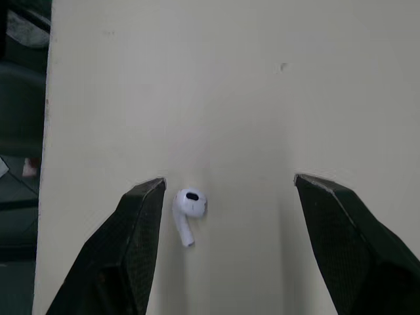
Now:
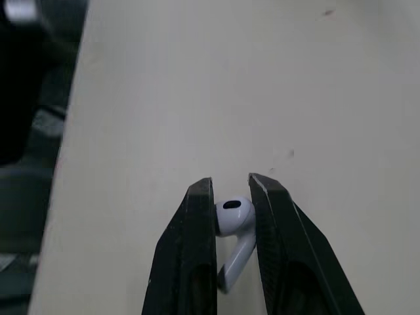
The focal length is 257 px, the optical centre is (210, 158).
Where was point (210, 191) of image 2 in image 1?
on the gripper
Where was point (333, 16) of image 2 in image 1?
out of view
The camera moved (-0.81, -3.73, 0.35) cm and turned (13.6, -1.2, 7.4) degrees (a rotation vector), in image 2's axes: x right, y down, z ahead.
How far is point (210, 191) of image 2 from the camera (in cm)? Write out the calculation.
In image 1: it moves with the camera, so can't triangulate
Depth ≈ 8.0 cm
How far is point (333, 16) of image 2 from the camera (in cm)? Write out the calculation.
In image 1: out of view, so can't triangulate
Depth ≈ 20.6 cm
